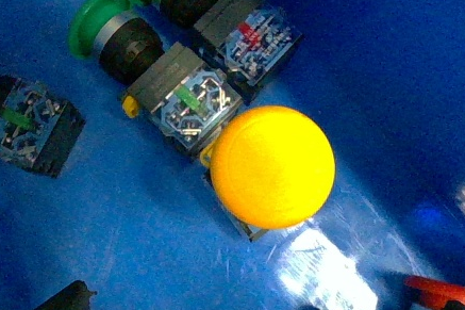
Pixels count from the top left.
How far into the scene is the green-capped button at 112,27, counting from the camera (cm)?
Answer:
17.9 cm
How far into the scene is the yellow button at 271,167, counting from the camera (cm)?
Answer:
12.4 cm
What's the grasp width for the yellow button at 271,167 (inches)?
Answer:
1.5 in
